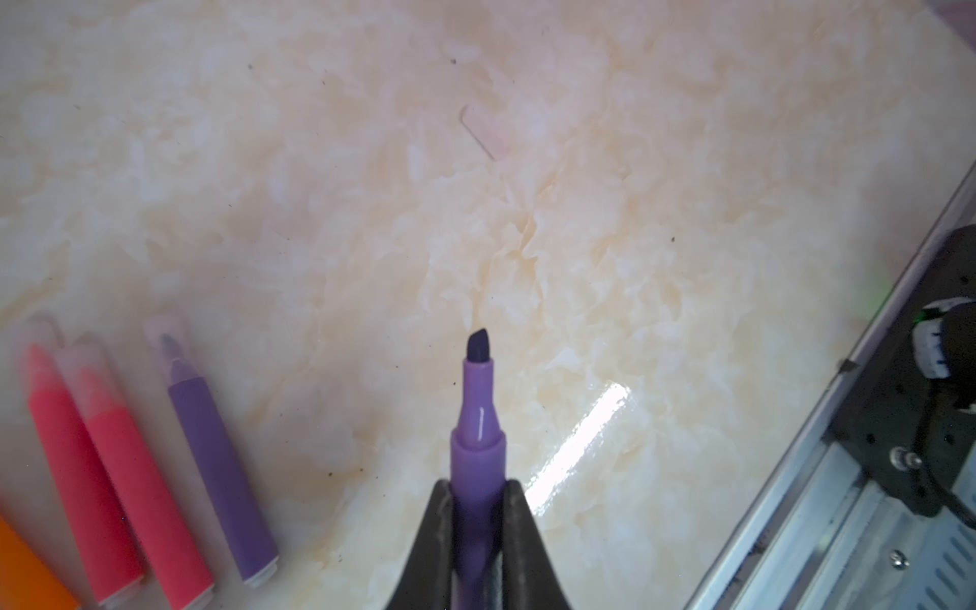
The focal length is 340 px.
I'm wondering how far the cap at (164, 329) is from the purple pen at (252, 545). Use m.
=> 0.115m.
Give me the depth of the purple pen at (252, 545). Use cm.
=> 16.2cm.
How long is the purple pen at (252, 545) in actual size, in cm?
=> 14.0cm.
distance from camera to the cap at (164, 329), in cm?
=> 18.5cm.
